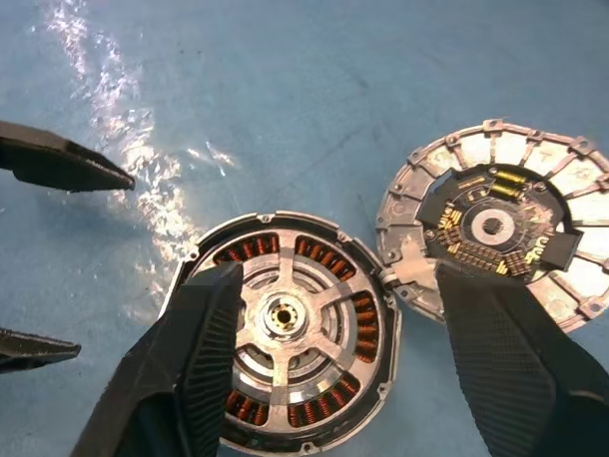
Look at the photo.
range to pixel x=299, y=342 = 16.2 centimeters
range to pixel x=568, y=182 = 15.8 centimeters
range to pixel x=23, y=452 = 15.7 centimeters
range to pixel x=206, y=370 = 7.1 centimeters
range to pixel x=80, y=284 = 19.2 centimeters
